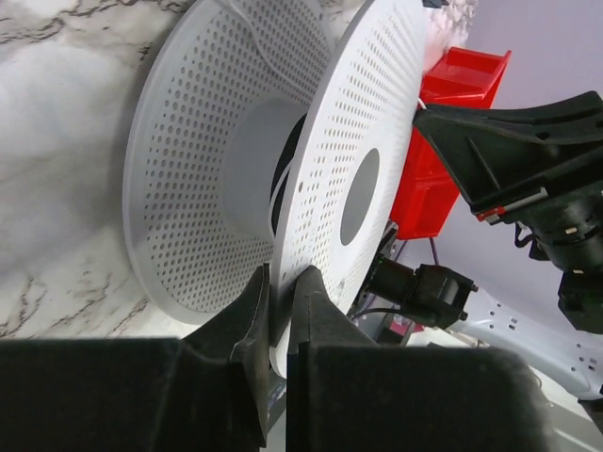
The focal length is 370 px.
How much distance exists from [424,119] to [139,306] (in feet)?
0.70

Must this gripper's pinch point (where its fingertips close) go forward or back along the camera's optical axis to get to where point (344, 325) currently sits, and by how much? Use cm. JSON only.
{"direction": "back", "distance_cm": 6.1}

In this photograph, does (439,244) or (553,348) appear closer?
(553,348)

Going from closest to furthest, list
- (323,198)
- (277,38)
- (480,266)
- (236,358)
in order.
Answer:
(236,358) < (323,198) < (277,38) < (480,266)

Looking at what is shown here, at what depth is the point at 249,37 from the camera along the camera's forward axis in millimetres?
173

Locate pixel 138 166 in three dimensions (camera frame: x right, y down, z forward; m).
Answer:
(-0.066, -0.026, 0.146)

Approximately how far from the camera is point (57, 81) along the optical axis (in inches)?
4.53

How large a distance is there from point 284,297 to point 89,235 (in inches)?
3.49

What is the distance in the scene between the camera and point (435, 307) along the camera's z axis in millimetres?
521

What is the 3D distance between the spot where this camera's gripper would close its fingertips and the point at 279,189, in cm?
6.3

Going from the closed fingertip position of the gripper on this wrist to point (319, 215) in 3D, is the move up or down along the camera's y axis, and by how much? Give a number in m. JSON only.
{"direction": "up", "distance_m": 0.025}

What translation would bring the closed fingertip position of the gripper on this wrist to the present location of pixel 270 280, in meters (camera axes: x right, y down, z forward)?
(-0.004, -0.003, -0.030)

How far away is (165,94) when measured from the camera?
0.475 ft

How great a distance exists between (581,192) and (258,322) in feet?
0.83

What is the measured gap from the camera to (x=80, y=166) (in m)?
0.13

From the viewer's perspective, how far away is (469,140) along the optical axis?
10.09 inches

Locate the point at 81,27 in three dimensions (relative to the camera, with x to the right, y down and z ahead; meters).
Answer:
(-0.070, -0.064, 0.115)

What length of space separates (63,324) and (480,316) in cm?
50.6

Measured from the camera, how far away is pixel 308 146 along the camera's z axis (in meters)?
0.11

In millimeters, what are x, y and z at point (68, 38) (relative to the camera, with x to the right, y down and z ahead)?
(-73, -60, 113)

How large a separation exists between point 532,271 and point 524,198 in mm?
621

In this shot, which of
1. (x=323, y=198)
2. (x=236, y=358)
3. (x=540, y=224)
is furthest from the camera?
(x=540, y=224)

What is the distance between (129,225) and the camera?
0.496ft

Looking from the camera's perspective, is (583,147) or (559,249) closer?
(583,147)

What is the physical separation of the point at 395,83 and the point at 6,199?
16.8 centimetres

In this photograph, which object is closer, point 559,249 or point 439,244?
point 559,249

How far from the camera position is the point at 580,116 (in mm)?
246
